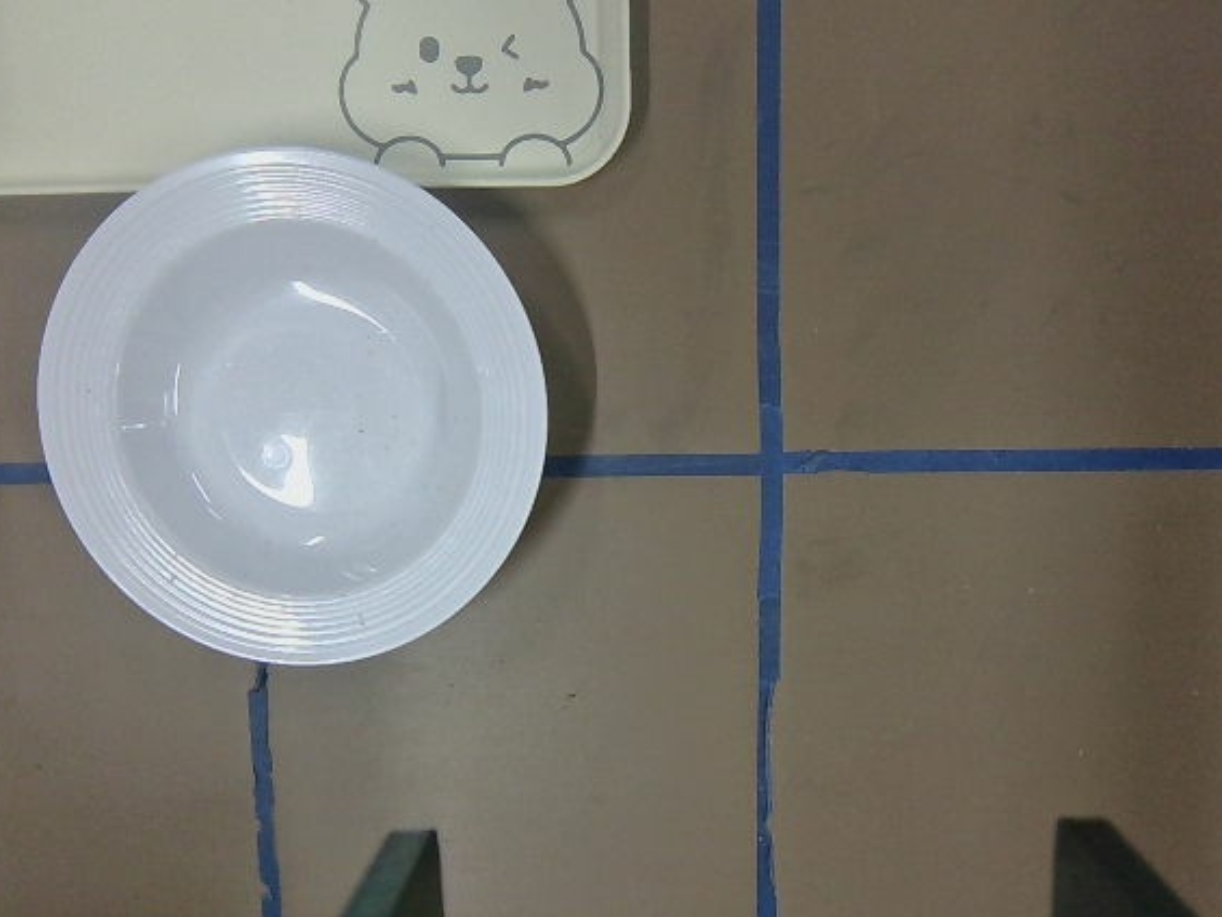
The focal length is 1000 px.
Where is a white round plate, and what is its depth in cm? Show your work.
Location: (295, 392)
Edges: (293, 150), (293, 662)
Span in pixels = 662 − 150 = 512 px
Actual span ≈ 22.1 cm
Depth = focal length × actual span / span in pixels = 1000 × 22.1 / 512 = 43.2 cm
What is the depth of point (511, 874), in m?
0.488
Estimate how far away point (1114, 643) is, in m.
0.459
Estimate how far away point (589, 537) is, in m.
0.464
